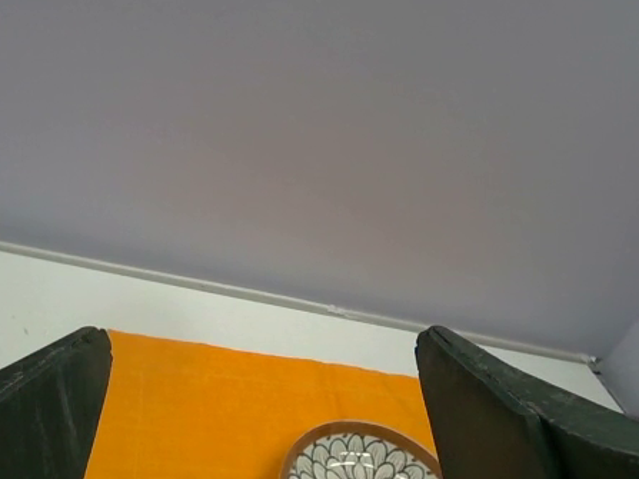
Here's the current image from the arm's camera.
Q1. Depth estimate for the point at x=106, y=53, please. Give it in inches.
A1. Its depth is about 24.4 inches.

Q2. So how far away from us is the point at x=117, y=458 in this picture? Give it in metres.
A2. It's roughly 0.504 metres from the lens.

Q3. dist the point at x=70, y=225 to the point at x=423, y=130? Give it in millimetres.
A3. Close to 480 millimetres.

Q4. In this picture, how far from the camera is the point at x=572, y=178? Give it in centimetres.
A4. The depth is 81.9 centimetres.

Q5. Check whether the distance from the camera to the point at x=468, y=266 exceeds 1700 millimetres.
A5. no

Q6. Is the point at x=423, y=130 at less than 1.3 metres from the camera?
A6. yes

